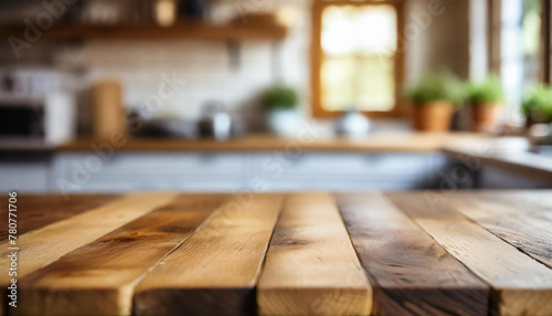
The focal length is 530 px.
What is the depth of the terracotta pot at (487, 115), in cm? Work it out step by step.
Opposite edges: (472, 114), (502, 114)
True size ≈ 18.9 cm
Size in pixels = 502 − 472 = 30 px
Depth = focal length × true size / size in pixels = 530 × 18.9 / 30 = 333.9 cm
